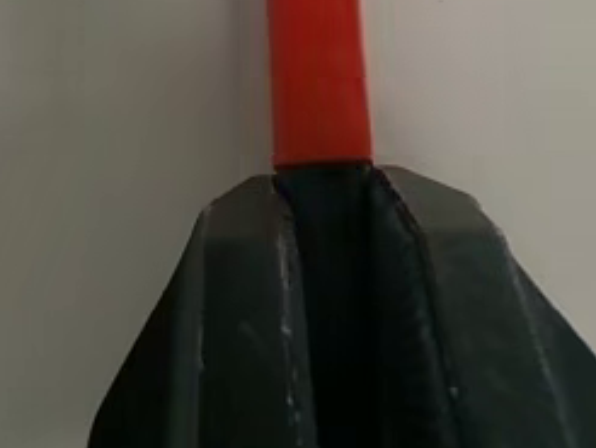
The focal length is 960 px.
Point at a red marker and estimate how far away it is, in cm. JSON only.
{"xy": [313, 20], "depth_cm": 10.3}
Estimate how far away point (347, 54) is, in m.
0.10
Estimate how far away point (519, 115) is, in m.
0.11
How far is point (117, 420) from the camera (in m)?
0.07
